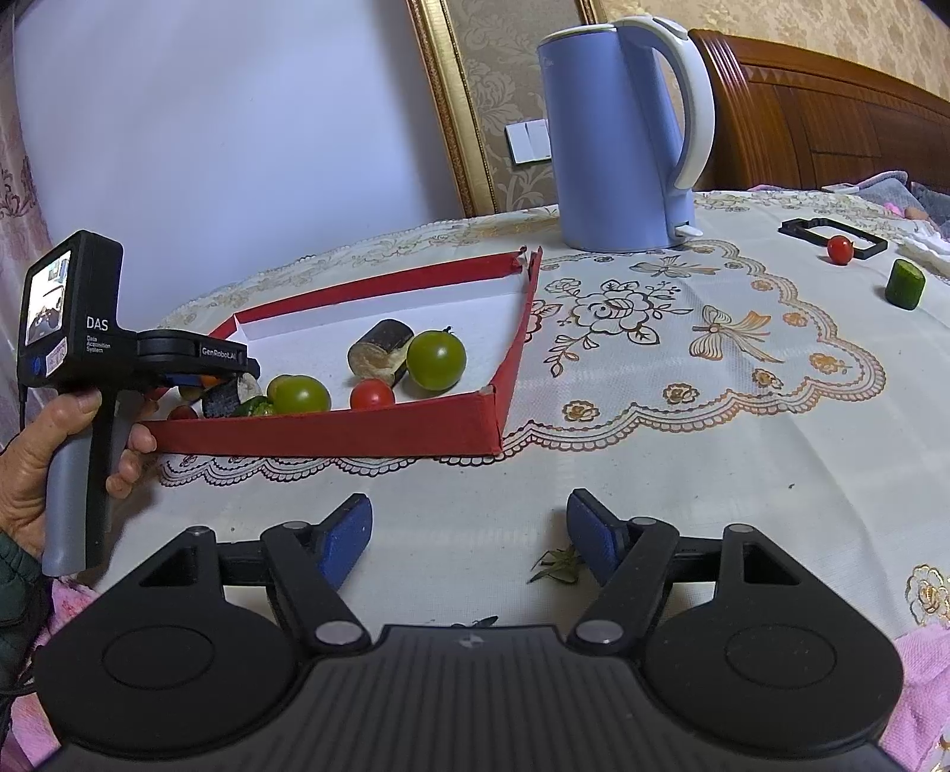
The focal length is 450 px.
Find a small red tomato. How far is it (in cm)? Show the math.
Position in the image: (371, 392)
Edges: (350, 396), (392, 390)
Apparent size = sqrt((392 - 350)**2 + (396 - 390)**2) = 42 px
Real size ~ 2.3 cm
Distance from the camera = focal length * real size / apparent size = 450 * 2.3 / 42 = 24.6 cm
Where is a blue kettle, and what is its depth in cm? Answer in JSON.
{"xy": [628, 173], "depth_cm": 34.6}
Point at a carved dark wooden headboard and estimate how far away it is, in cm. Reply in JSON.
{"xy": [800, 119], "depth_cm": 70.2}
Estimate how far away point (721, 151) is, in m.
0.807
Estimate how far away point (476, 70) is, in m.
0.727
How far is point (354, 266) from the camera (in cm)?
55.8
